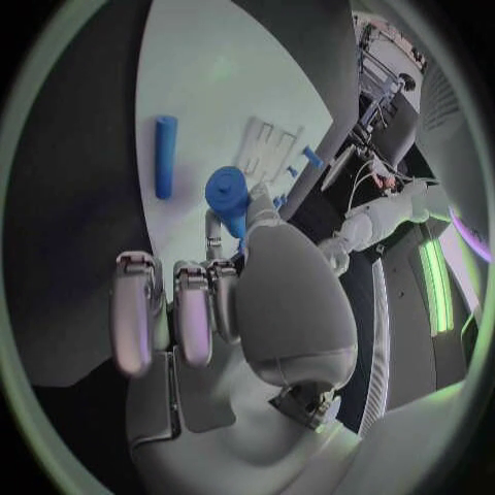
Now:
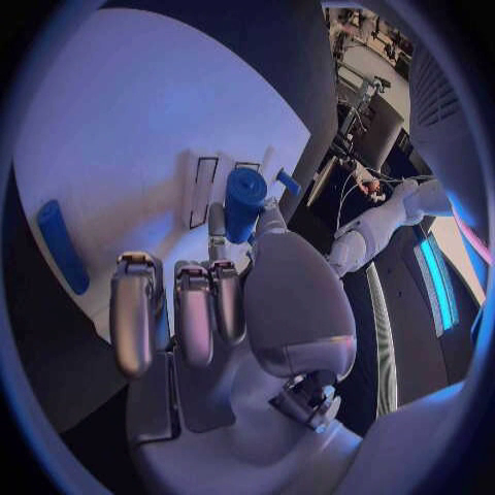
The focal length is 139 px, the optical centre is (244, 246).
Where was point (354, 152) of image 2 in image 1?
[372, 143]
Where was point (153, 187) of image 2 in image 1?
[228, 135]
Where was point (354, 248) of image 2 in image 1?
[361, 228]
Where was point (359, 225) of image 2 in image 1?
[368, 209]
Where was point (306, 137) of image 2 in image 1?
[329, 122]
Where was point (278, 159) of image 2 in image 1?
[306, 137]
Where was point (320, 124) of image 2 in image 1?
[341, 112]
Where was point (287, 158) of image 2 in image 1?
[312, 137]
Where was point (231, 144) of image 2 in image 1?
[278, 118]
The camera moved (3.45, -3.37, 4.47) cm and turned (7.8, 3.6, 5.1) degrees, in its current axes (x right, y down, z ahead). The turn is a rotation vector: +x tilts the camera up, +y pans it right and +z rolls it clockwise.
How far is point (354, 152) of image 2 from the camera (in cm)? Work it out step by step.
Same point in image 1: (372, 143)
Lens distortion: too large to triangulate
Depth by eye ≈ 52.5 cm
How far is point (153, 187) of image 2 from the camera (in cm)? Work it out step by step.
Same point in image 1: (228, 135)
Lens distortion: too large to triangulate
Depth by eye ≈ 8.1 cm
